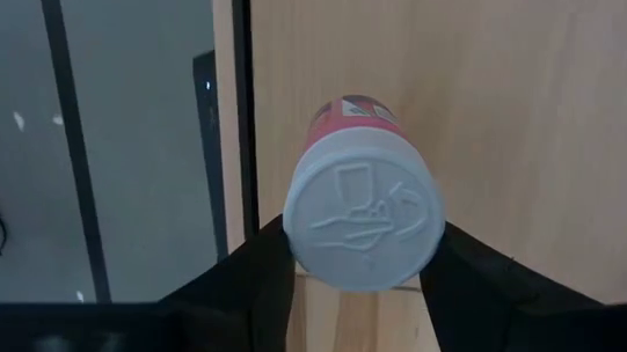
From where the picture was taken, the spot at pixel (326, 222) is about 8.5cm away.
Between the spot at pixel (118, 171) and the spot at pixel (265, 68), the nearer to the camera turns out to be the spot at pixel (265, 68).
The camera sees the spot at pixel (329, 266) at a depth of 8.9cm.
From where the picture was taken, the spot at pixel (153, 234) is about 136.8cm away.
